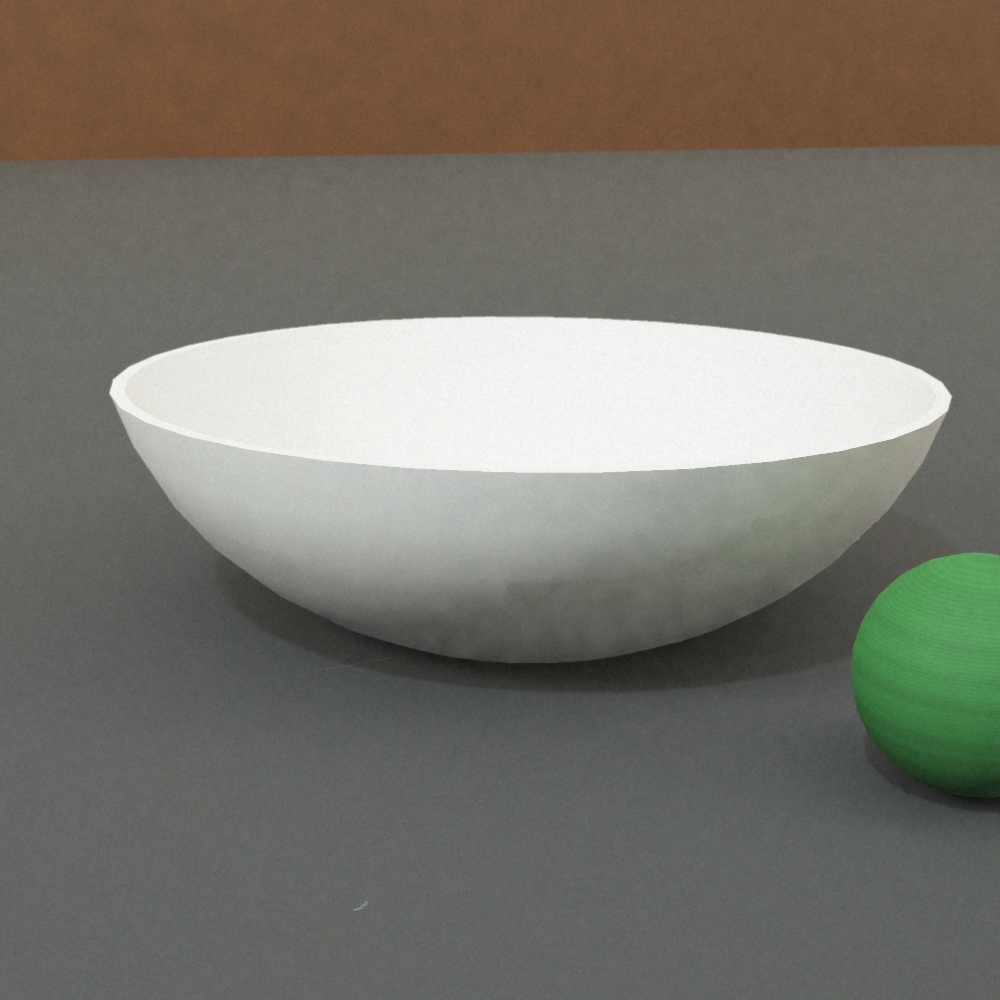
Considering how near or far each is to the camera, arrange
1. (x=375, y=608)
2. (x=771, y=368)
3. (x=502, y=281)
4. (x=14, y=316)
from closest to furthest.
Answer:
(x=375, y=608) < (x=771, y=368) < (x=14, y=316) < (x=502, y=281)

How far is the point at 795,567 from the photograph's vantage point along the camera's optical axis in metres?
0.291

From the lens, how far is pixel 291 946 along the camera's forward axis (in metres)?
0.210

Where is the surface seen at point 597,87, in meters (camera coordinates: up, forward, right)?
(0.884, 3.234, 0.209)

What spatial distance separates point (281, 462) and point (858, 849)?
116 mm

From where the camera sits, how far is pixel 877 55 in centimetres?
365.6

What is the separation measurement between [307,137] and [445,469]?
275.5cm

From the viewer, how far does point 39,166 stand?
241.7 centimetres

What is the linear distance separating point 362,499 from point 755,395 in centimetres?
16.7

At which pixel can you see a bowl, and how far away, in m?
(529, 527), 0.259 m

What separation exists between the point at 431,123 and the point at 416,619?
286.0 centimetres

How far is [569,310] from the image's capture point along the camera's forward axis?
32.97 inches

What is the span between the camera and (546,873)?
23.0cm

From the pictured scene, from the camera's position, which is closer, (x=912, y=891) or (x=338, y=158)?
(x=912, y=891)

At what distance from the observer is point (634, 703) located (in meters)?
0.295

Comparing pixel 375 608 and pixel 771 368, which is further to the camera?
pixel 771 368

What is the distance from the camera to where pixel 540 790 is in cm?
25.8

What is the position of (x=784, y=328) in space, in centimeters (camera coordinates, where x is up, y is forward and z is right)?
(8.8, 77.8, 14.7)
